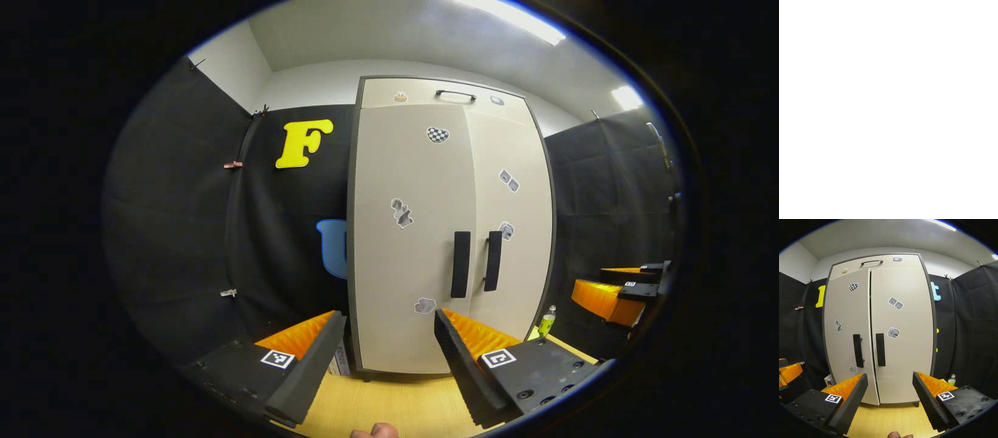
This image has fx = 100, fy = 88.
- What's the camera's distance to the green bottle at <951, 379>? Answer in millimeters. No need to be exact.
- 537 mm
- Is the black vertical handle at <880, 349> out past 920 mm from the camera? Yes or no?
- no
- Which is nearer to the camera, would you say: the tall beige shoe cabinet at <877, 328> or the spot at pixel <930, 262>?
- the tall beige shoe cabinet at <877, 328>
